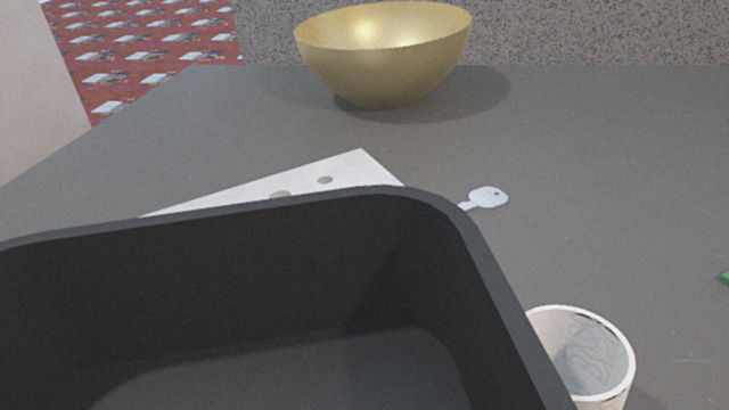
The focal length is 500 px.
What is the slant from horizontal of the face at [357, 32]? 66°
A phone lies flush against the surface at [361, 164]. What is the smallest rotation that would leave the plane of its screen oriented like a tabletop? 0°
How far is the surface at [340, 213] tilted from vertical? 0°
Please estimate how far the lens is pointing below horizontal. 34°
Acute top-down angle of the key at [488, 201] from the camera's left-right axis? 25°
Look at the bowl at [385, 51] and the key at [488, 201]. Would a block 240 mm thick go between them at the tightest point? no
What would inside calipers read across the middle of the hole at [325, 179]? 12 mm
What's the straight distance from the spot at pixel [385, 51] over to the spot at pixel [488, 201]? 160 mm
